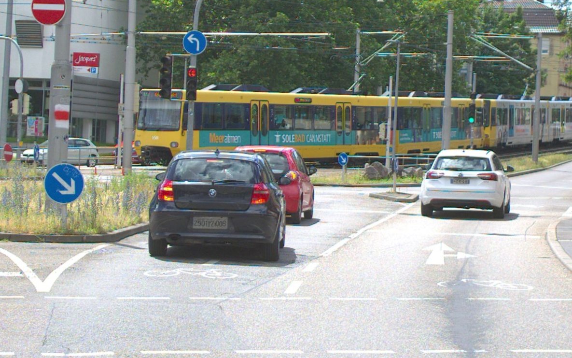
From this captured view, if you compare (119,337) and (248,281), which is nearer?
(119,337)

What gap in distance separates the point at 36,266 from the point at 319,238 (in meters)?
8.08

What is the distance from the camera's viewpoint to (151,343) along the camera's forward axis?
12.8m

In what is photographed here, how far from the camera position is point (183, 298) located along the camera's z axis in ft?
53.2

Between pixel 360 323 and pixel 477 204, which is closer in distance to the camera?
pixel 360 323

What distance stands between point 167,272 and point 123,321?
5055mm

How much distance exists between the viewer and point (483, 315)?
604 inches

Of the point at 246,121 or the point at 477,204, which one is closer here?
the point at 477,204

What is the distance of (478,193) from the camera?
35.3 m

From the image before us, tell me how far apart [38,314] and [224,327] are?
170cm

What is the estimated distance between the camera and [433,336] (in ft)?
44.2

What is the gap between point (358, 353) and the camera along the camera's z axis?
40.3ft

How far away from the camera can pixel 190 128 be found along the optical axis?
69.9 m

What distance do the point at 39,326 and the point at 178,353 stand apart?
188 centimetres

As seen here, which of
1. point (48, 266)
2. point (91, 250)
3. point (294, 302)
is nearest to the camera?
point (294, 302)

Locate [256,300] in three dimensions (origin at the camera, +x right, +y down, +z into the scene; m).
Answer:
(-0.30, 1.18, 16.24)

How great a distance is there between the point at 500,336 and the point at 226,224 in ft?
25.6

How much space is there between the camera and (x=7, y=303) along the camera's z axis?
1527cm

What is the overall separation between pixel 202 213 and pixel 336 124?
5877 cm

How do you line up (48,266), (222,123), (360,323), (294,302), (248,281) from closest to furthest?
(360,323)
(294,302)
(248,281)
(48,266)
(222,123)

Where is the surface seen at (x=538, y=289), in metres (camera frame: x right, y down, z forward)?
(2.82, 1.23, 18.50)

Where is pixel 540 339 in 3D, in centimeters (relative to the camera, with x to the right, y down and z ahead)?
(208, 130, 1354)

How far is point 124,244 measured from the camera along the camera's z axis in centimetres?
2322
